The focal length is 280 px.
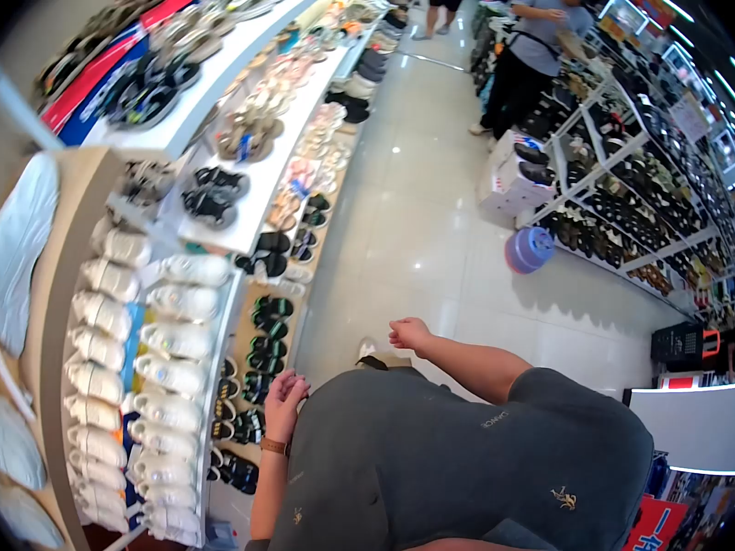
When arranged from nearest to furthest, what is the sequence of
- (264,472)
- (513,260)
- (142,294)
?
(264,472), (142,294), (513,260)

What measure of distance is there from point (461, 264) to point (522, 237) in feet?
1.450

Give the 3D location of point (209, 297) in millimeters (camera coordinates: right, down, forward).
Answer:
(-377, 50, 595)

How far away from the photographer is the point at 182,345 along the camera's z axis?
20.95 inches

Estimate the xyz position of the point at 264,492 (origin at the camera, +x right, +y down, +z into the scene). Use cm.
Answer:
(-18.1, 38.1, 36.1)

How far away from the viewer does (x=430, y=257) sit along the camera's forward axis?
1.783 meters

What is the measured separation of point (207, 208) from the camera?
2.130 ft

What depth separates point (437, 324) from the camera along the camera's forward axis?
5.550 feet

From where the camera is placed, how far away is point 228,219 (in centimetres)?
64.7

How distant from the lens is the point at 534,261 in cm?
154.9

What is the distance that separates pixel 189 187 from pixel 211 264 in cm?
24.8

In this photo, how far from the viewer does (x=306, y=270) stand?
1.379 metres

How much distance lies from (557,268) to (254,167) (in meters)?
1.908

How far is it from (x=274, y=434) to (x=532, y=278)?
1733mm

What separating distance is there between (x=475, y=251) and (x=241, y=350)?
4.873ft

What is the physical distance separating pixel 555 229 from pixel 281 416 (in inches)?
80.14

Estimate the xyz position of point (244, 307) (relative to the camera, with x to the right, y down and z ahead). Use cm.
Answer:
(-53.9, 13.8, 115.3)

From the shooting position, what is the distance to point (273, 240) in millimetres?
1028

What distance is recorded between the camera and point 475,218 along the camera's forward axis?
5.833 ft

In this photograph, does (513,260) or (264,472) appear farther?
(513,260)

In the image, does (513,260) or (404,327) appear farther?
(513,260)

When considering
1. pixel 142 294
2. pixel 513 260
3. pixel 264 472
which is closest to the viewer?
pixel 264 472
